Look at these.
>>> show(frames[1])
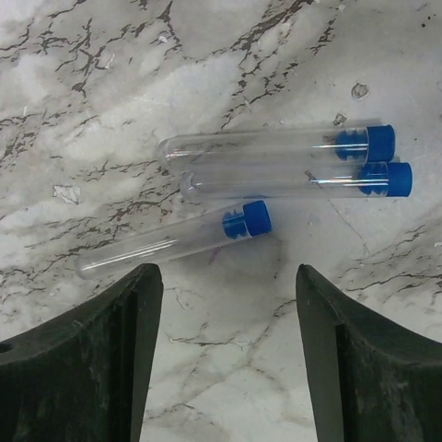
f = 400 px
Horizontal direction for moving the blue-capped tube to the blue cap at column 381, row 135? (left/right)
right
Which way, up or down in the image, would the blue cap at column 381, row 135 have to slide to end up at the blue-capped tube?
down
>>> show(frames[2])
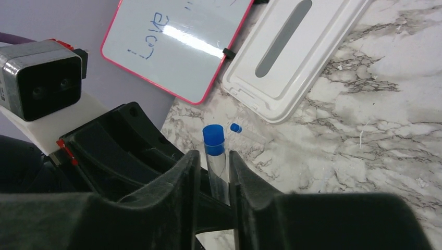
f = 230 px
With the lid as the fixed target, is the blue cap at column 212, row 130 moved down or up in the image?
up
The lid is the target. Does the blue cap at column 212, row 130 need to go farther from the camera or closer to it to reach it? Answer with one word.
farther
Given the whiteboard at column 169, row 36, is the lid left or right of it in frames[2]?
right
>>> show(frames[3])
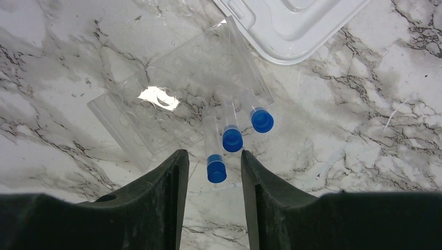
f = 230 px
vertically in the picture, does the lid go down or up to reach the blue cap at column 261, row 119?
down
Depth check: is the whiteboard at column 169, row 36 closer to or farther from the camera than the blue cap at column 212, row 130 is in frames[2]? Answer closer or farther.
farther
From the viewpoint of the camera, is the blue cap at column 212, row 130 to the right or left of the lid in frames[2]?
left
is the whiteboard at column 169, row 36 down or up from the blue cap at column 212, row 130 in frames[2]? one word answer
up
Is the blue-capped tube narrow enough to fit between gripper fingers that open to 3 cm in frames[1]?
Yes
